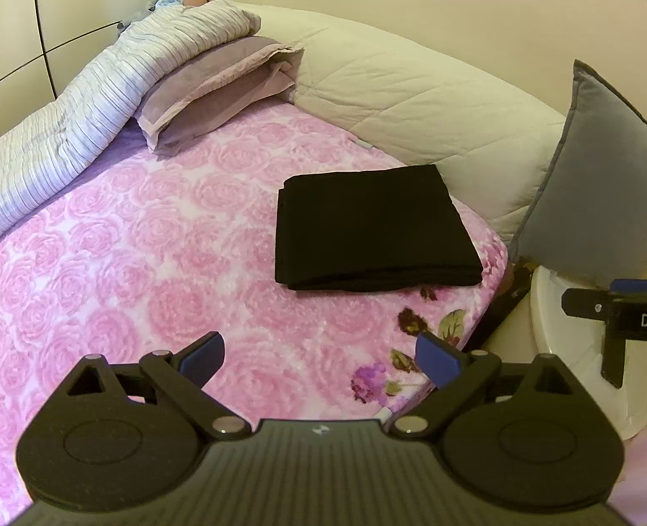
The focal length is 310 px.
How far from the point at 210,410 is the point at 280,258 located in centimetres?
43.1

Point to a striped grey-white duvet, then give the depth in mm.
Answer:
[76,127], 573 mm

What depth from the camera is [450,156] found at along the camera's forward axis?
59.6 centimetres

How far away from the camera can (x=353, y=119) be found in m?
0.705

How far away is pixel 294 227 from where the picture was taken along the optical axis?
52.1 centimetres

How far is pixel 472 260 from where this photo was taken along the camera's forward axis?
499 mm

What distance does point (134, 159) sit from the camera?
69.0 cm

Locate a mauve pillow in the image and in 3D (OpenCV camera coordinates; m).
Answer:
[217,93], at (-0.279, -0.450, 0.707)

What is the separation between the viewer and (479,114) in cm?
53.4

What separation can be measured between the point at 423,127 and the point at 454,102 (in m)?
0.091

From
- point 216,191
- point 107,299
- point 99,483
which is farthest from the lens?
point 216,191

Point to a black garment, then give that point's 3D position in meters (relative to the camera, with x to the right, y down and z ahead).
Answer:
(376, 229), at (0.090, -0.057, 0.521)

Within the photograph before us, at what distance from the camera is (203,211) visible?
1.944ft

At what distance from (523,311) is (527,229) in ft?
0.554

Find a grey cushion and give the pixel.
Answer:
(589,189)

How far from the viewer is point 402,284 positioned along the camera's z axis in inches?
18.75

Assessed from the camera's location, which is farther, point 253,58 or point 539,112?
point 253,58

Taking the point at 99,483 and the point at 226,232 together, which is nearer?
the point at 99,483

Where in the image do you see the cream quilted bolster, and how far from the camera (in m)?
(409, 97), 0.602 m

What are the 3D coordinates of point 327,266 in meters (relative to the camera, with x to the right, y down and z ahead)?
(0.006, 0.006, 0.472)

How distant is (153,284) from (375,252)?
0.379 meters

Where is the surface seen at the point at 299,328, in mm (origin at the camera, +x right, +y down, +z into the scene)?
(-35, 95, 450)
